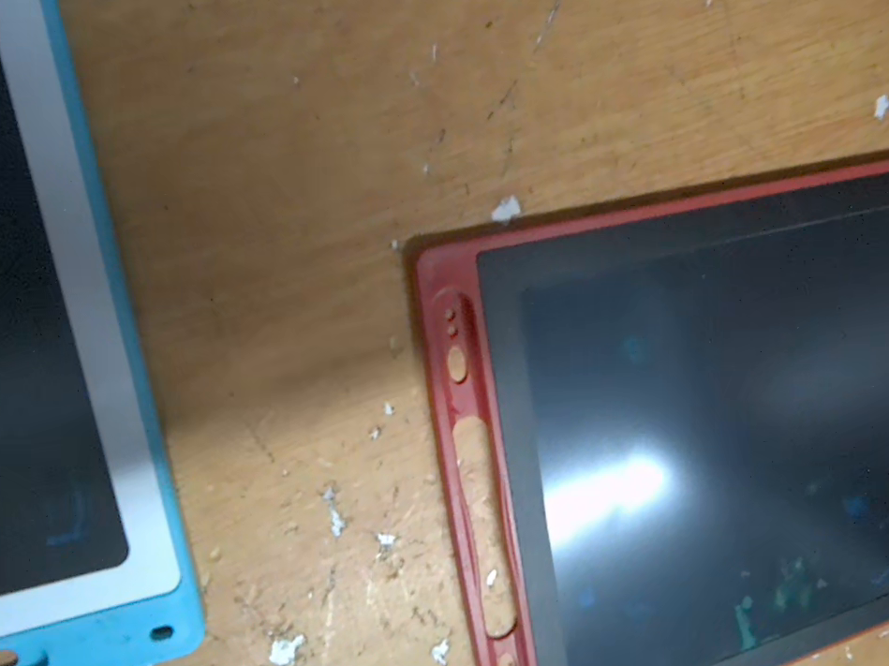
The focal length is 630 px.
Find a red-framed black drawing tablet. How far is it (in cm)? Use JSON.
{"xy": [757, 441], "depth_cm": 18.6}
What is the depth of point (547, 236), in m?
0.157
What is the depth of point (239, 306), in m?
0.141
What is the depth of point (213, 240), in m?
0.137
